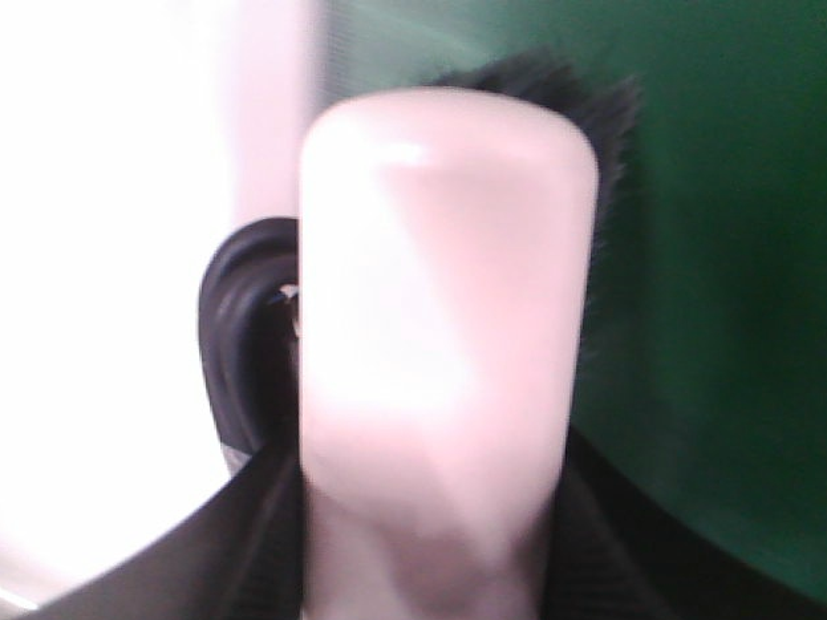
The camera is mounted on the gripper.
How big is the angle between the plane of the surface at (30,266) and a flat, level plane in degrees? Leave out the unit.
0
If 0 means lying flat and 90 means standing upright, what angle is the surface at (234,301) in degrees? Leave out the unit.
45
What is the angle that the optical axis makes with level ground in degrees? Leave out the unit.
65
